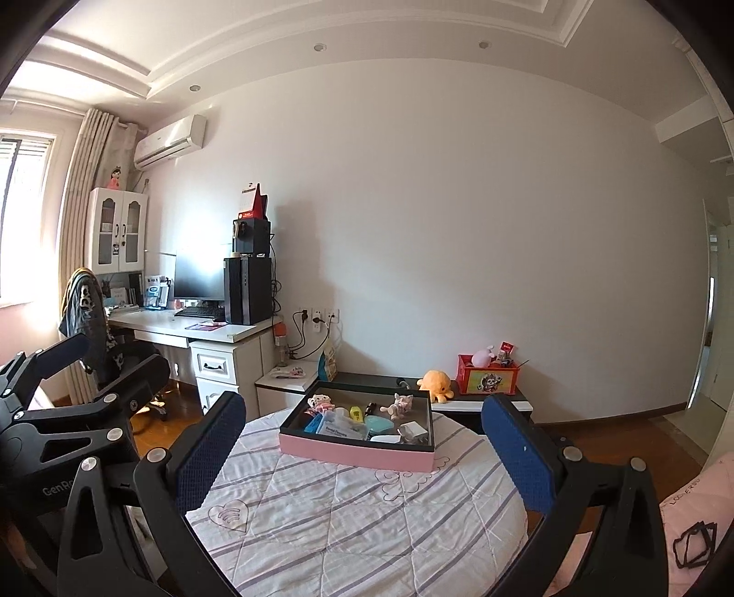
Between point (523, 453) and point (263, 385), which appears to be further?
point (263, 385)

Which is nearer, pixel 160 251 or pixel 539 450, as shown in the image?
pixel 539 450

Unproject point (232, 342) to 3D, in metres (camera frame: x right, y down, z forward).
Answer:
(-0.609, 0.130, 1.230)

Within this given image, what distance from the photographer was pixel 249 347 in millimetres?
1381

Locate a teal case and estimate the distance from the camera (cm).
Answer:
(380,424), 54.0 cm

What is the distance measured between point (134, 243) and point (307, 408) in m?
2.378

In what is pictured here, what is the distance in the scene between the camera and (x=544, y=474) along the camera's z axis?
64mm

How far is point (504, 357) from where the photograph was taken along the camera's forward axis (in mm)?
1488

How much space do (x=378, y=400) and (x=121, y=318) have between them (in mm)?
1975

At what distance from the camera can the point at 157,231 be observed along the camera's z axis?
1886 mm

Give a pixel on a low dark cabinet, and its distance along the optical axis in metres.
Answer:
(459, 397), 1.374 metres

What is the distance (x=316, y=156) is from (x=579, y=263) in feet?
6.002

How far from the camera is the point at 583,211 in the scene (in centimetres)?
134.3

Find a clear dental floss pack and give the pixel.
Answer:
(342, 428)

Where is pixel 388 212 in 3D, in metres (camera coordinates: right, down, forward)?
(0.157, -0.595, 1.570)

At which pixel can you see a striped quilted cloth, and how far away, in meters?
(358, 510), 0.346 meters

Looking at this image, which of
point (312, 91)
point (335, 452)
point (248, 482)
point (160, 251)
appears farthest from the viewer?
point (160, 251)

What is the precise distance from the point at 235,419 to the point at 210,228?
6.832 feet

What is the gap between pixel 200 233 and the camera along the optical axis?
5.892ft

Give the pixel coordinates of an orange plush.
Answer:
(436, 384)

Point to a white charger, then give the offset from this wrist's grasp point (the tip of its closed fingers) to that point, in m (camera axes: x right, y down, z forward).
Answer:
(415,430), offset (0.108, 0.198, 0.402)

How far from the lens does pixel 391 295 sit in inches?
64.11

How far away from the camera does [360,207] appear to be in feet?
5.224
